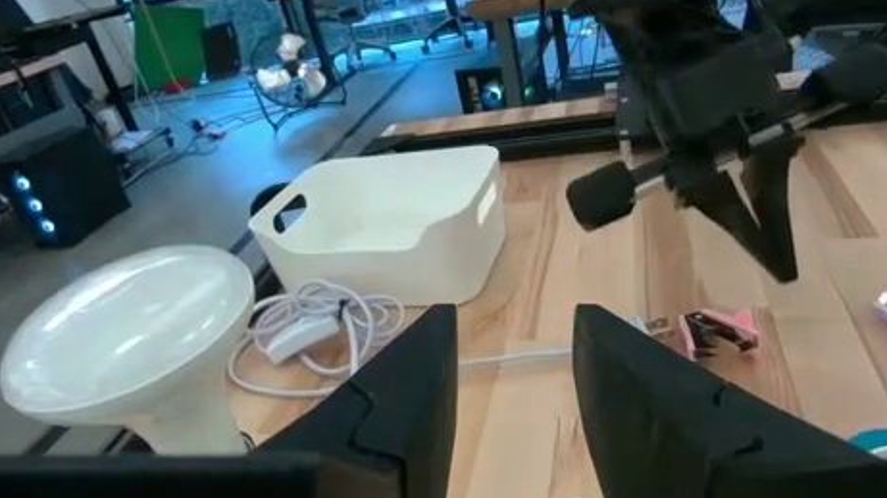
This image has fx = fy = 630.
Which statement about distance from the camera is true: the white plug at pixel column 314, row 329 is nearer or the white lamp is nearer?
The white lamp is nearer

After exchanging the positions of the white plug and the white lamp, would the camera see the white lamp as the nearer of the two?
No

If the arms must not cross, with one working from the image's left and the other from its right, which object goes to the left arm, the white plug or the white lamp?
The white lamp

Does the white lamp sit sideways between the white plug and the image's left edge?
Yes

